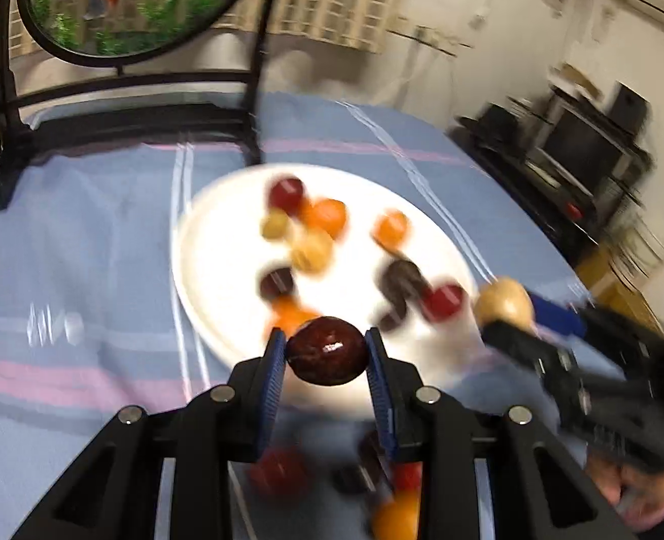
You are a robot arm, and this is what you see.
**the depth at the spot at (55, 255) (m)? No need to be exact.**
That's 0.19 meters.

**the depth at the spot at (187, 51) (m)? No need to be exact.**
That's 0.72 meters.

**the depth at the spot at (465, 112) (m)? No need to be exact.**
That's 1.21 meters.

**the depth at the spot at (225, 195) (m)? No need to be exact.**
That's 0.27 meters.

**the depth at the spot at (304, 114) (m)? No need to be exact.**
That's 0.48 meters.

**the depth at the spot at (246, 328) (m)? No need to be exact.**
That's 0.21 meters.

